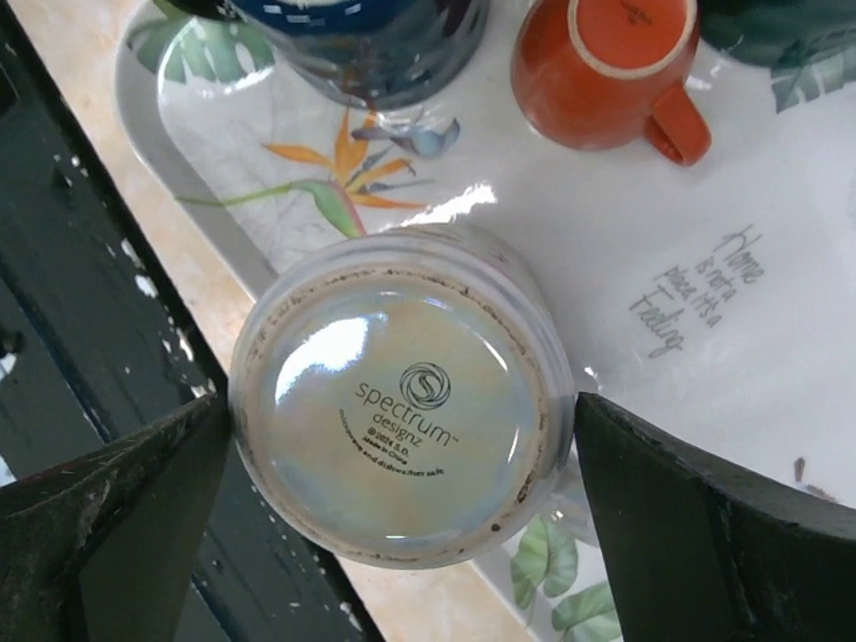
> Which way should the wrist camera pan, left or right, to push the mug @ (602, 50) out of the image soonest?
Left.
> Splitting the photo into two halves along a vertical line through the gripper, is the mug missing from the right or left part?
Left.
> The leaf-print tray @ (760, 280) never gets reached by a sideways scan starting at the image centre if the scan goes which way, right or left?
Left.
